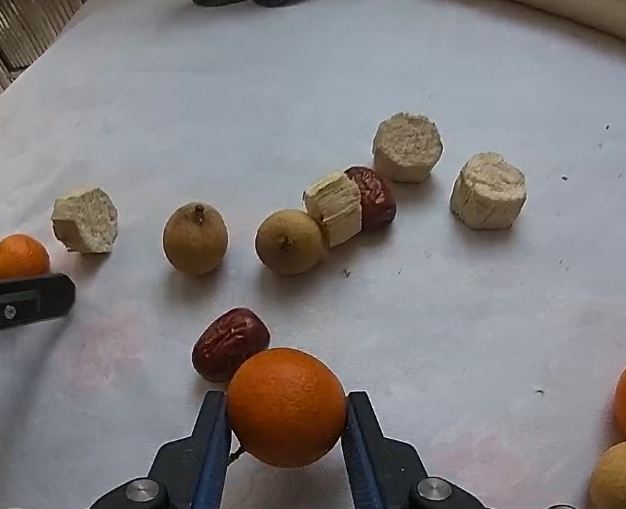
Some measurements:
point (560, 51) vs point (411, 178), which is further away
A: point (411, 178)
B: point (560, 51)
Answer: B
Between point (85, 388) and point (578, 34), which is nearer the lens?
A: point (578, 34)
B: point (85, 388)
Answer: B
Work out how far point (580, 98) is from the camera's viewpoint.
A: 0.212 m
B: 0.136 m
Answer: A
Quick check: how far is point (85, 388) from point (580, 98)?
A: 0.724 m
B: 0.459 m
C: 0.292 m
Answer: C
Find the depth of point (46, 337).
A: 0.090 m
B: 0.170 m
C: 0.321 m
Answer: B
